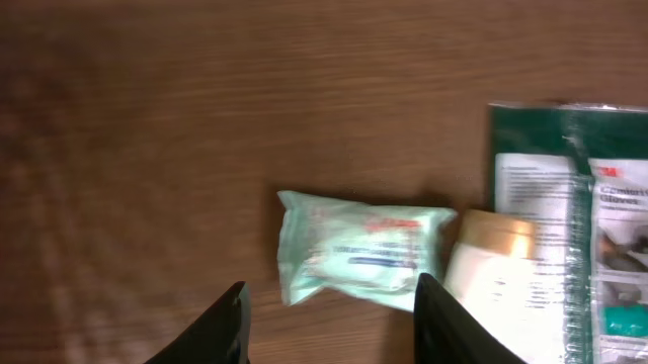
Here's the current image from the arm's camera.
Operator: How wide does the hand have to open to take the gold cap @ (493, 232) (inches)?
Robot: ~1.0 in.
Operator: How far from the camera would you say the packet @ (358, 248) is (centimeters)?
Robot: ~22.8 cm.
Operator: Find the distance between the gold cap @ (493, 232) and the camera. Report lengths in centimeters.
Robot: ~22.1 cm.
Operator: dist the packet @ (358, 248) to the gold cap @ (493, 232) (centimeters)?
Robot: ~9.1 cm.
